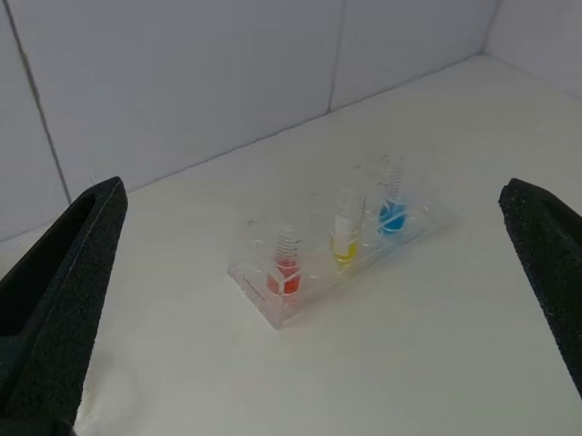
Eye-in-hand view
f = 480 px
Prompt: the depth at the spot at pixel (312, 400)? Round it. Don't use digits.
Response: Sixteen inches

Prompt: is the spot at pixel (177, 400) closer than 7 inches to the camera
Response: No

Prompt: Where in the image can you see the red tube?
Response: (285, 272)

